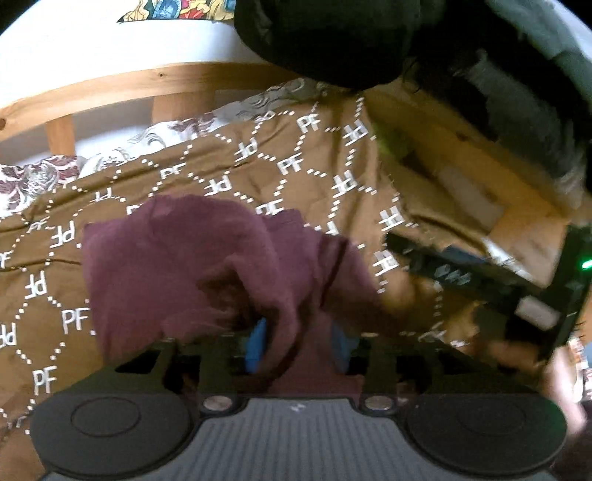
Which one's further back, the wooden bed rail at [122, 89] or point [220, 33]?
point [220, 33]
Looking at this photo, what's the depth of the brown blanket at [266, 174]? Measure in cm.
34.2
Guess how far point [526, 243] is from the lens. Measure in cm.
34.9
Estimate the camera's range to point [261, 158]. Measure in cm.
35.1
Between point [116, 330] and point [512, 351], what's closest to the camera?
point [512, 351]
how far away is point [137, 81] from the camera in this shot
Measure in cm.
31.2
